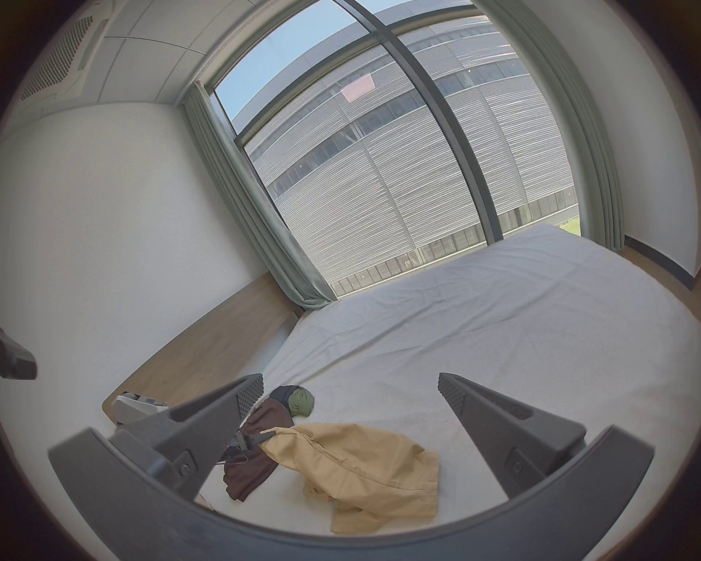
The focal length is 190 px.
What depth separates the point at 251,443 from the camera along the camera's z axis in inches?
13.55

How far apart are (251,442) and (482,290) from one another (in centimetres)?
98.0

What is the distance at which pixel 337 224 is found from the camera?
55.51 inches

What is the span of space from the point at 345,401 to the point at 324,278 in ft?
3.715

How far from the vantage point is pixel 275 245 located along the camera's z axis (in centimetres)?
141.0

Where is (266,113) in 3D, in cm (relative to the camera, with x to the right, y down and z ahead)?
(-67.0, -132.9, 111.9)

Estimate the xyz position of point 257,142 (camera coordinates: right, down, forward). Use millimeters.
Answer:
(-804, -1183, 1299)

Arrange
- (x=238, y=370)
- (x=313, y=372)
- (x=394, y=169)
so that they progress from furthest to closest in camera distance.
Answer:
(x=394, y=169) > (x=238, y=370) > (x=313, y=372)

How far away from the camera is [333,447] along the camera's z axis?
374mm

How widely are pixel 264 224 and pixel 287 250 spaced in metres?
0.279

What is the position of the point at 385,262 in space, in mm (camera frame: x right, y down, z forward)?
(264, -136, 1445)

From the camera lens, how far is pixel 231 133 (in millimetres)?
1262

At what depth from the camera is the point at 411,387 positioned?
522 millimetres

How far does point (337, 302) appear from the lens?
59.53 inches

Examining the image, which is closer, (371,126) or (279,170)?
(371,126)

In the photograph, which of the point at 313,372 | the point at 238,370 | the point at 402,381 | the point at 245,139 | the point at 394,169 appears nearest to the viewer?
the point at 402,381

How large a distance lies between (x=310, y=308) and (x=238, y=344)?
640 mm

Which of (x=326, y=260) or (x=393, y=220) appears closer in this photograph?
(x=393, y=220)

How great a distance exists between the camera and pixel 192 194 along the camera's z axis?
1114 mm

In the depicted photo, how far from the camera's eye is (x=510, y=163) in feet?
2.779

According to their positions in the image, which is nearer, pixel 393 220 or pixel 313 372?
pixel 313 372

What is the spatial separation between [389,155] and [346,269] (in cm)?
91.0

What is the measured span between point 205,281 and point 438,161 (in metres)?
1.726
